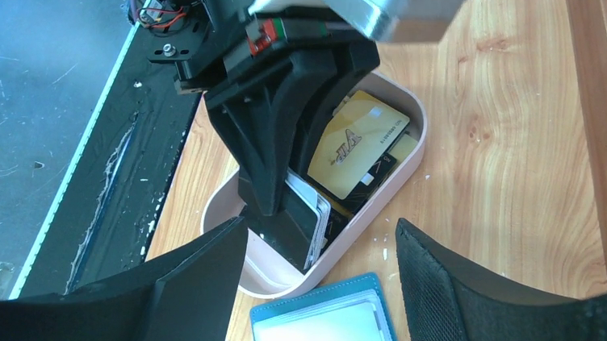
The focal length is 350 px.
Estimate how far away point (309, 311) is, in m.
0.248
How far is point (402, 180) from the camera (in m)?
0.264
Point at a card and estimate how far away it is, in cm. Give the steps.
Location: (366, 126)
Endpoints: (318, 182), (385, 104)
Size in pixels = √((385 - 318)² + (182 - 104)²) = 103 px
True size ≈ 8.5 cm
Depth = focal length · true size / size in pixels = 350 · 8.5 / 103 = 28.9 cm
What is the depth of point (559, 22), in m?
0.302
